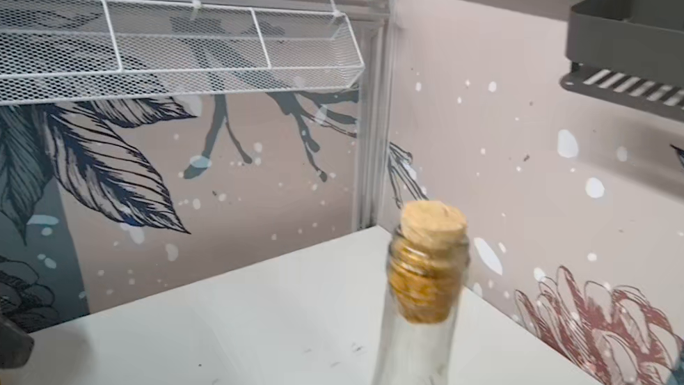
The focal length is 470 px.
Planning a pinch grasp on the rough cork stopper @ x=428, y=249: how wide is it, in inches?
1 in
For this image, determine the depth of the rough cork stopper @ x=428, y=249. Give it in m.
0.15 m
